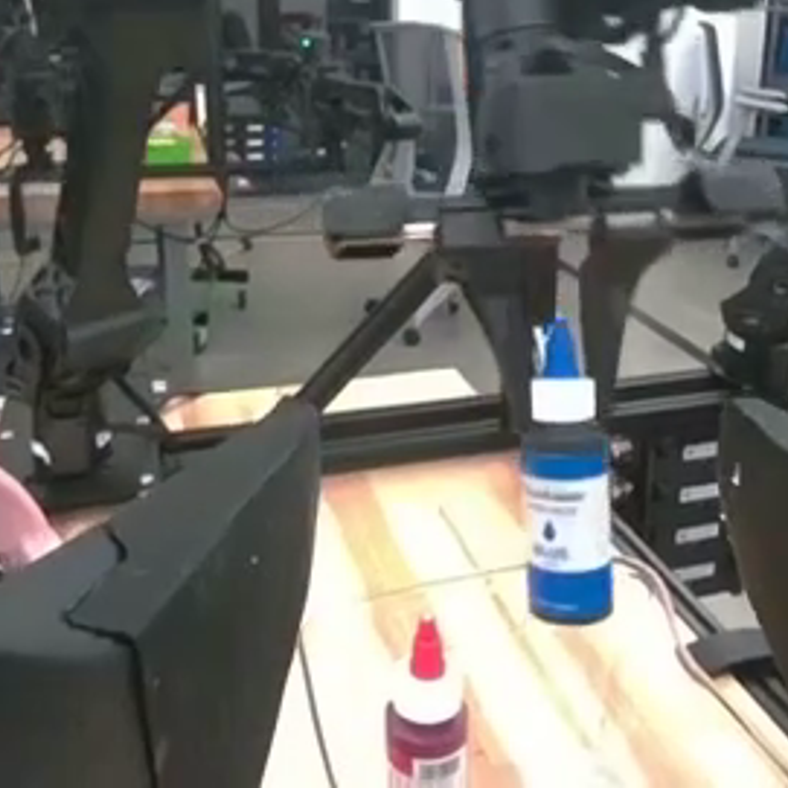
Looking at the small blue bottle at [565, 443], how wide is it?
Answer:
35 millimeters
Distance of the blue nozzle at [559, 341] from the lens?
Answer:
377 millimeters
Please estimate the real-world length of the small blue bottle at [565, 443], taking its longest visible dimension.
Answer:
121 millimeters
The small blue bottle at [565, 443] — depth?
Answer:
372 millimeters
